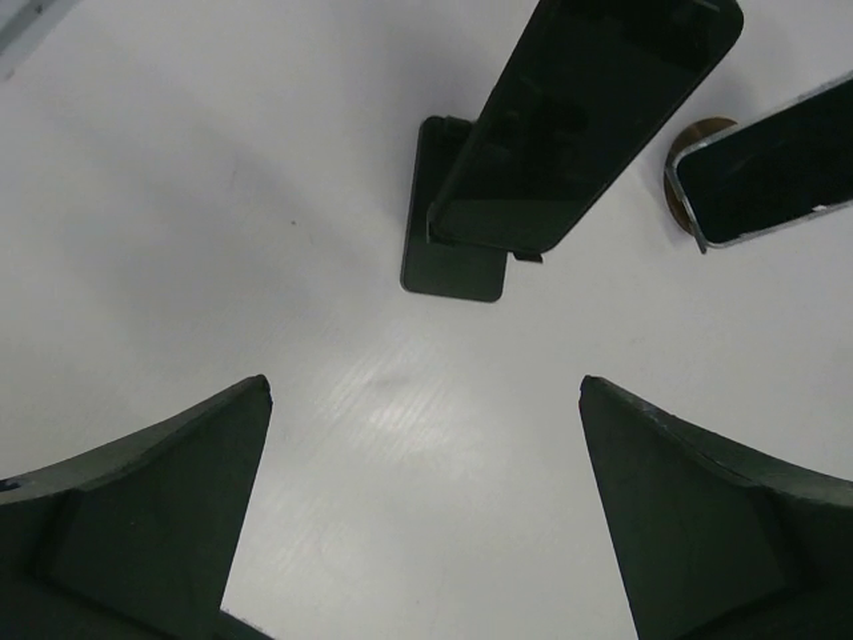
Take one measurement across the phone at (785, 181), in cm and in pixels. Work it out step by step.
True span ≈ 7.1 cm
Edge pixels: (758, 120), (802, 220)
Span in pixels = √((802 - 758)² + (220 - 120)²) = 109 px
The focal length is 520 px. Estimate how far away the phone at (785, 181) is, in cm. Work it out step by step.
Distance from the camera = focal length × true span / span in pixels = 520 × 7.1 / 109 = 33.9 cm
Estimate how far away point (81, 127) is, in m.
0.283
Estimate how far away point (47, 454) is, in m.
0.291
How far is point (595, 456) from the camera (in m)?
0.137
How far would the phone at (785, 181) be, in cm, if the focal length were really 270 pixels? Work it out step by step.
Distance from the camera = focal length × true span / span in pixels = 270 × 7.1 / 109 = 17.6 cm
